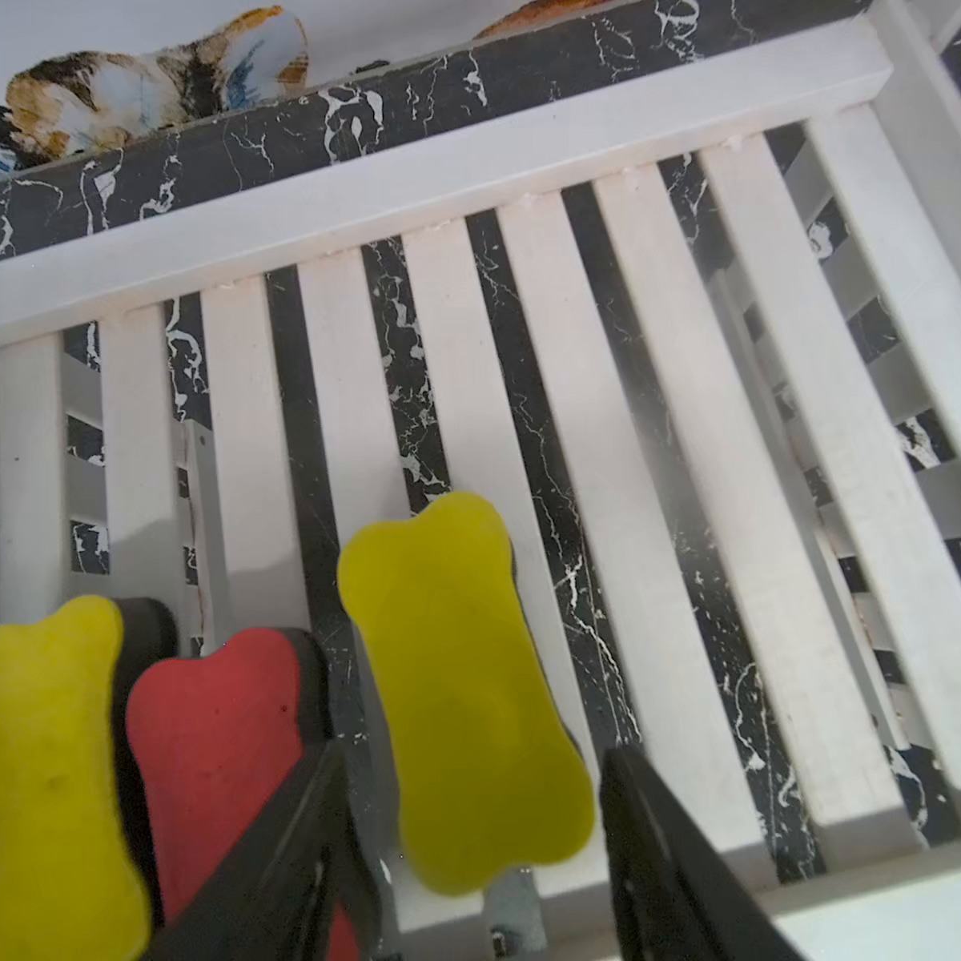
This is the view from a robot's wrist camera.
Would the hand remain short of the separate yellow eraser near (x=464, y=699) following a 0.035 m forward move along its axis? no
